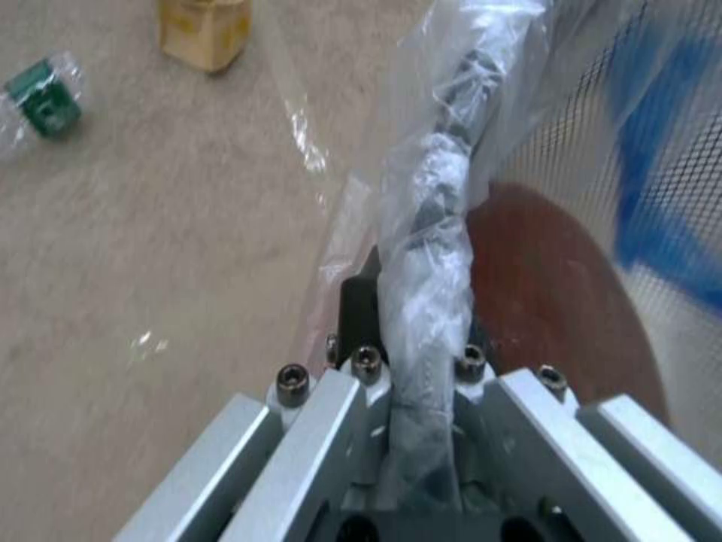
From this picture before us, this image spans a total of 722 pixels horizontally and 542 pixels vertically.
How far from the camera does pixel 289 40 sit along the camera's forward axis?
0.648 metres

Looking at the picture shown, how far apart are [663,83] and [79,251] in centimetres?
57.8

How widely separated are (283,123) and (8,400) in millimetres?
432

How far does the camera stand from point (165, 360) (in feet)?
1.436

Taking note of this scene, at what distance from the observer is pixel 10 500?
371mm

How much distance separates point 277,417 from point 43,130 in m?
0.570

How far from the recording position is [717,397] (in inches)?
7.03

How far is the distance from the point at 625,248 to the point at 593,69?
0.261ft

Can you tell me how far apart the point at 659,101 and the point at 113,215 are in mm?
563

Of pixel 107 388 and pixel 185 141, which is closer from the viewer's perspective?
pixel 107 388

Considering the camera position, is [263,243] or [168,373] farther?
[263,243]

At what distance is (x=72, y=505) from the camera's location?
1.237ft

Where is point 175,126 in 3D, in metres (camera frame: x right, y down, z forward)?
(-0.278, -0.159, 0.544)

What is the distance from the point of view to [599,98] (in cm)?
16.9

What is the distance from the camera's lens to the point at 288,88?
0.612 m

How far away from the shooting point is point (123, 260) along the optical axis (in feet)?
1.528

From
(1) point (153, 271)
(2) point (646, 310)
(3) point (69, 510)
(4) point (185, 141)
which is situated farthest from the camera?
(4) point (185, 141)

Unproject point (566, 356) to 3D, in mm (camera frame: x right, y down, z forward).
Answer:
(119, 38, 211)

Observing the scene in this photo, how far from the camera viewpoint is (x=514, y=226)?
206mm

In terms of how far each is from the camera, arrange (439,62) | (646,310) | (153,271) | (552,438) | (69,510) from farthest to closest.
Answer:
(153,271) > (69,510) > (646,310) > (439,62) > (552,438)

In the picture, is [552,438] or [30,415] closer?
[552,438]

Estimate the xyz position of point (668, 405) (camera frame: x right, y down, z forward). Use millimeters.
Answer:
(161, 54, 189)

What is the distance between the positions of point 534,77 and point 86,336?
0.503 meters
